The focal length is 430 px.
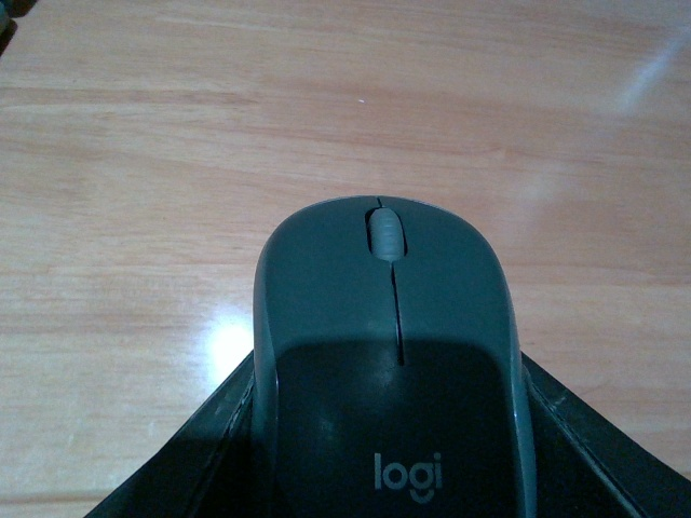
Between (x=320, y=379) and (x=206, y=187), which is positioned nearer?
(x=320, y=379)

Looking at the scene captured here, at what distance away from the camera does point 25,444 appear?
0.115m

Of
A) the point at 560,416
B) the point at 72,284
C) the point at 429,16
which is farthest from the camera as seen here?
the point at 429,16

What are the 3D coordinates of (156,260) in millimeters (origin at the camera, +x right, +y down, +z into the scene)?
(-67, -1, 151)

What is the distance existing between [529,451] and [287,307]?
2.02 inches

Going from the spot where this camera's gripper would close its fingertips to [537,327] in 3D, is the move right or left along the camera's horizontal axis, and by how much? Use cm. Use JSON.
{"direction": "right", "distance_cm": 6.3}

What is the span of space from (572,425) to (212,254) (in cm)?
12.5

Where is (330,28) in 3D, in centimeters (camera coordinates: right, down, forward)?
(-0.9, -13.8, 24.9)

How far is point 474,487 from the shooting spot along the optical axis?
2.71 inches

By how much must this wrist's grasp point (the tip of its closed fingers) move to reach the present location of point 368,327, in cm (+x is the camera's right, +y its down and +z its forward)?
(-0.4, -1.1, -2.1)

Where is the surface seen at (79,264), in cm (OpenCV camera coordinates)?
(-9.1, 0.0, 14.6)

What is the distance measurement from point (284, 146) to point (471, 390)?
0.147 metres

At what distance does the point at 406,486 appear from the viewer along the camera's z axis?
0.067 meters

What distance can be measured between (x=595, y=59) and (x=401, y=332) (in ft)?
0.944

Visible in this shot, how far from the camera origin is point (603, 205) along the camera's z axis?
0.201 meters

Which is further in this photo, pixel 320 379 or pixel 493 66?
pixel 493 66

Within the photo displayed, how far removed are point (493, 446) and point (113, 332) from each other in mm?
116

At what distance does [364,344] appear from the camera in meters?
0.078

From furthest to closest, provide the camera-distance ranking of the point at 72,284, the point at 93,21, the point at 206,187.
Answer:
the point at 93,21, the point at 206,187, the point at 72,284

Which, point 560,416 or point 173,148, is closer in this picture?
point 560,416

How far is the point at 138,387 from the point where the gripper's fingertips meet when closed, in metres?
0.075

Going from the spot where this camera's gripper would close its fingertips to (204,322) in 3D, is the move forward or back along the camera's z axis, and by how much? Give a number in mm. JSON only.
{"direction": "forward", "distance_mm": 40}

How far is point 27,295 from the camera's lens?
5.41 inches

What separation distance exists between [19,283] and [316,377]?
12.1 cm

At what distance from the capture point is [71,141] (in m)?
0.177

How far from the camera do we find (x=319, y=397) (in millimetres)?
74

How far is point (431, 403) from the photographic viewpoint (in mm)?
74
